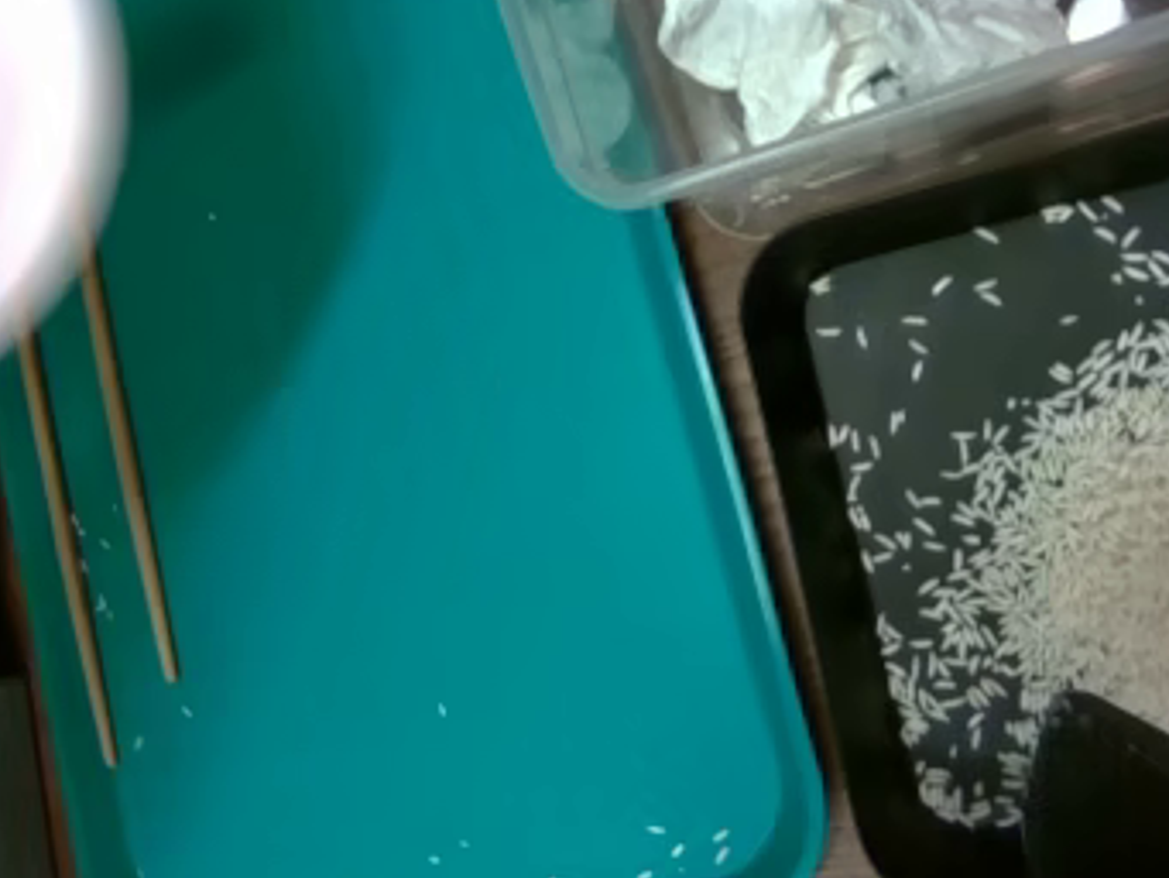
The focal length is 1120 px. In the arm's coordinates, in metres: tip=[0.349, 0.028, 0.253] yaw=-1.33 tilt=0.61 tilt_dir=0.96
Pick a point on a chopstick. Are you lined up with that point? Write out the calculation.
Chopstick: at (94, 279)
Going straight down, the gripper lands at: (859, 480)
Error right in the picture ≈ -0.305 m
Error up in the picture ≈ 0.067 m
Picture right, in the arm's axes = (cos(yaw), sin(yaw)) = (cos(-1.33), sin(-1.33)) = (0.238, -0.971)
Picture up, in the arm's axes = (-sin(yaw), cos(yaw)) = (0.971, 0.238)
Move = error right · picture right + error up · picture up = -0.305 · (0.238, -0.971) + 0.067 · (0.971, 0.238) = (-0.008, 0.312) m
Target = tip + move = (0.349, 0.028) + (-0.008, 0.312) = (0.341, 0.340) m
Distance to move = √((-0.008)² + 0.312²) = 0.312 m
Lined up (within 0.02 m)? 0.312 ≥ 0.02, so no
